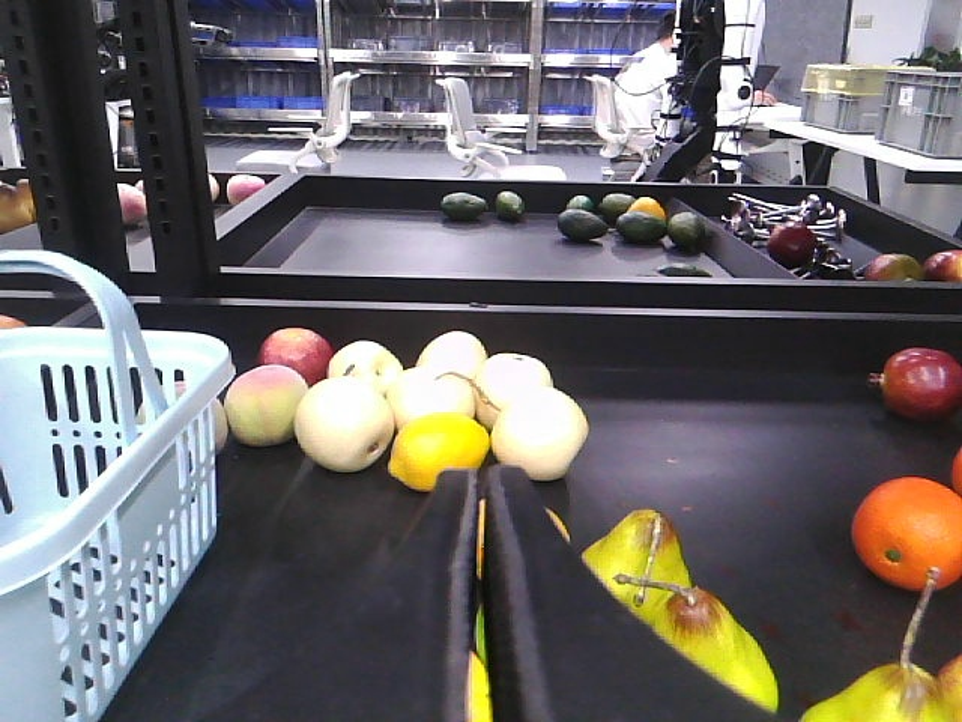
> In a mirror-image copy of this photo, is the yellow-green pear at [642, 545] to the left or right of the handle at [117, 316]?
left
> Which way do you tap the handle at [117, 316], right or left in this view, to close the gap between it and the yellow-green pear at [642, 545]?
right
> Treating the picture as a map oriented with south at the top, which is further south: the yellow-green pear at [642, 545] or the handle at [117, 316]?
the handle
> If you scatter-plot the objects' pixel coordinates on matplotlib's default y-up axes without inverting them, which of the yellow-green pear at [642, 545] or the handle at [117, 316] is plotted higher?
the yellow-green pear
